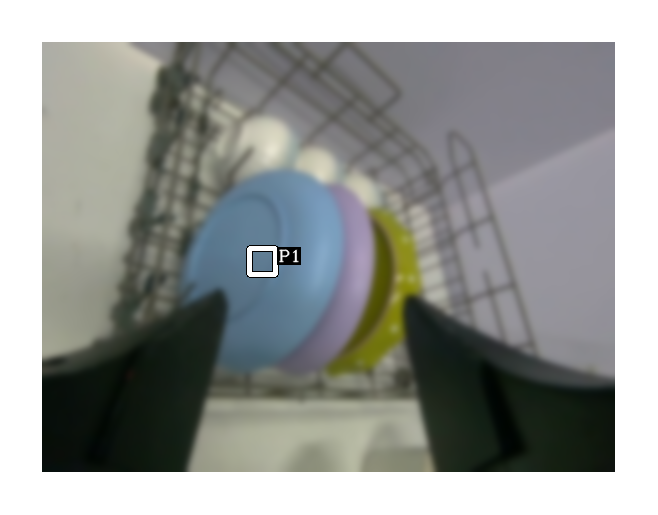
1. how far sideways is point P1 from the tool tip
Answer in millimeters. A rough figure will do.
left 48 mm
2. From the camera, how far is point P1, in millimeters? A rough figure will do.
around 286 mm
